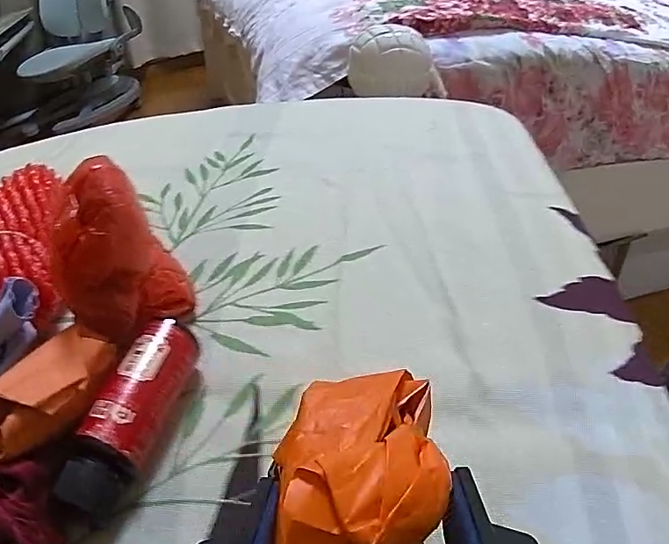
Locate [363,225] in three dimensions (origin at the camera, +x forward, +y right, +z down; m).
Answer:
(0.256, 0.014, -0.022)

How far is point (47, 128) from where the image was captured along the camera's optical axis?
218.7cm

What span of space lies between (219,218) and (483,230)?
130 mm

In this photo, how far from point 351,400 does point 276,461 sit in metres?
0.02

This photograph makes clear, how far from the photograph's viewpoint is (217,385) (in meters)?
0.18

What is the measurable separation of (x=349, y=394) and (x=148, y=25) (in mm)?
2966

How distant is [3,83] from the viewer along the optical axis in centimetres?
233.4

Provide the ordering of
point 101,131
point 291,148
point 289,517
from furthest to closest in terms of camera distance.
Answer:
point 101,131 → point 291,148 → point 289,517

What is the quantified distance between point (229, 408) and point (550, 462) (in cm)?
10.7

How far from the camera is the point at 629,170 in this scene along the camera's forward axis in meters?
0.82

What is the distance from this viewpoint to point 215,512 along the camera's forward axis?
0.14m

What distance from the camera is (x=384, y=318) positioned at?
0.674ft

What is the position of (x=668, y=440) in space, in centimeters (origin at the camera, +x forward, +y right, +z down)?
(15.9, 11.9, 5.6)

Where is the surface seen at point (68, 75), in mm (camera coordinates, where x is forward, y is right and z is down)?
(1987, -1120, -871)

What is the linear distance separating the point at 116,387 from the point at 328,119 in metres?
0.26

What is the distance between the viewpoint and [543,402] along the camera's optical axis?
172mm

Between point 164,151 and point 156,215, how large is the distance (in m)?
0.09

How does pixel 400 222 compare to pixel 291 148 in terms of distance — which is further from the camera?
pixel 291 148

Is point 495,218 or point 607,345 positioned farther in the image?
point 495,218

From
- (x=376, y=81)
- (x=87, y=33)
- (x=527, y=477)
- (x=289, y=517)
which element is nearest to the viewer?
(x=289, y=517)

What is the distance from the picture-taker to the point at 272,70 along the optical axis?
64.5 cm

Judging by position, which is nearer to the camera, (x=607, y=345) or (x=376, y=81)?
(x=607, y=345)

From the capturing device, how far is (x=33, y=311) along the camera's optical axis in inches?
6.20
